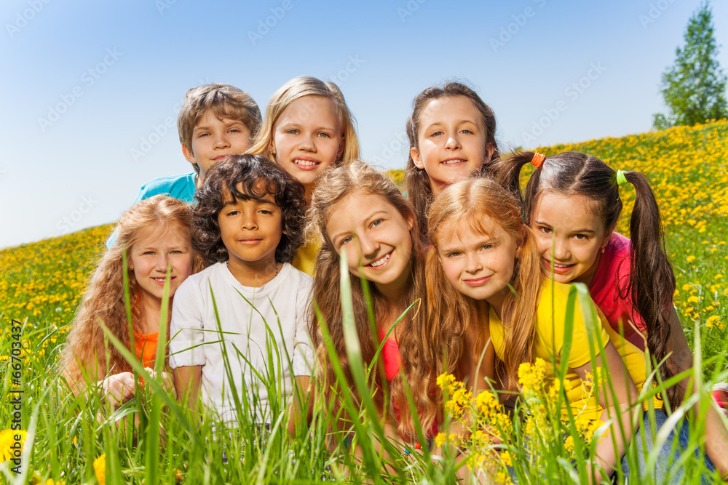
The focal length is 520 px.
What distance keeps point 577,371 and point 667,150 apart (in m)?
11.8

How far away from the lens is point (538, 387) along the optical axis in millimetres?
1564

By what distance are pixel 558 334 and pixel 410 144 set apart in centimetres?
217

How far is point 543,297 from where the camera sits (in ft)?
7.32

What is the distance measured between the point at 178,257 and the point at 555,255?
202 cm

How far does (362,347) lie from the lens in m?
2.61

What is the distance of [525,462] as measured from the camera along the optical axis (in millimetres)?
1364

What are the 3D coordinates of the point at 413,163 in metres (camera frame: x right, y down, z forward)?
(0.37, -0.60, 3.97)

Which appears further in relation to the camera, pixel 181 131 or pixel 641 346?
pixel 181 131

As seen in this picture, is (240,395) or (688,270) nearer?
(240,395)

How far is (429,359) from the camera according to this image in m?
2.40

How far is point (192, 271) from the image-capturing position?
302 centimetres

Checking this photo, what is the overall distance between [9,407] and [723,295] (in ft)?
14.1

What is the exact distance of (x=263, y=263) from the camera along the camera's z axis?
2.84 m

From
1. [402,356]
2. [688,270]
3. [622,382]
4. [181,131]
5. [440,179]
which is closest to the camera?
[622,382]

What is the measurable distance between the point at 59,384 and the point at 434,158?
94.7 inches

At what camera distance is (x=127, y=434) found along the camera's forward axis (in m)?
1.79

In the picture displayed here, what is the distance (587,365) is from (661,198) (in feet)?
23.7

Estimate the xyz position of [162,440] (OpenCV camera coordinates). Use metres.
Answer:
(-0.72, 0.70, 1.85)

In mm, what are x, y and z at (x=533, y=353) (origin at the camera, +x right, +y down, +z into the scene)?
(748, 489, 2307)

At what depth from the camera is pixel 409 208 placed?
2.68 meters

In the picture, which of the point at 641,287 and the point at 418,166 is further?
the point at 418,166

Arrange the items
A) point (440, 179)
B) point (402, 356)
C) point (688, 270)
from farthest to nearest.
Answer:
point (688, 270) > point (440, 179) > point (402, 356)
